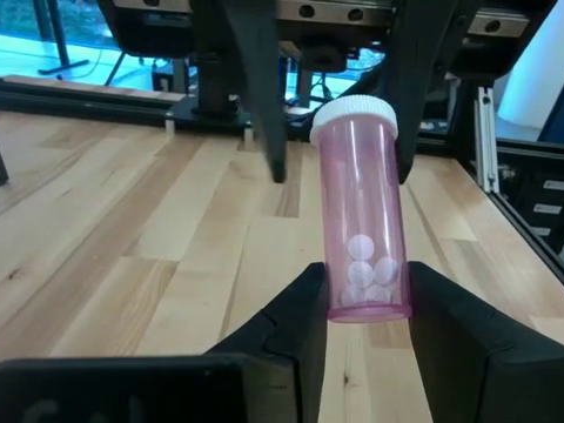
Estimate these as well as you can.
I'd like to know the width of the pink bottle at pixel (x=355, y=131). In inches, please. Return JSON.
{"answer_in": 0.8}
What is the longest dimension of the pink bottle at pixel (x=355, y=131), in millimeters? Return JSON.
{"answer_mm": 63}
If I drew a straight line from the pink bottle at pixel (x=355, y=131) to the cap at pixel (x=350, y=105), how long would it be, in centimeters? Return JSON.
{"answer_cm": 0.8}
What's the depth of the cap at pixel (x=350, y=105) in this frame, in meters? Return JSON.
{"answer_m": 0.108}
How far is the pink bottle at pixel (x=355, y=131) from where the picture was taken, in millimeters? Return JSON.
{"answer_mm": 107}
